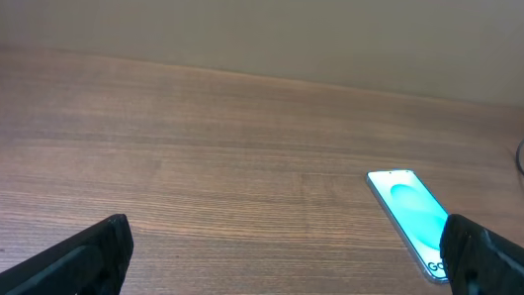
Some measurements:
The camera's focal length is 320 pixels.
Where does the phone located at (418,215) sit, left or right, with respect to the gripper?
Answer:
Right.
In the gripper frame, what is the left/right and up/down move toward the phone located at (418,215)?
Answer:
14.1 cm right / 17.7 cm down.
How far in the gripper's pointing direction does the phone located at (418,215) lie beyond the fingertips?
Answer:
Around 19.7 cm.
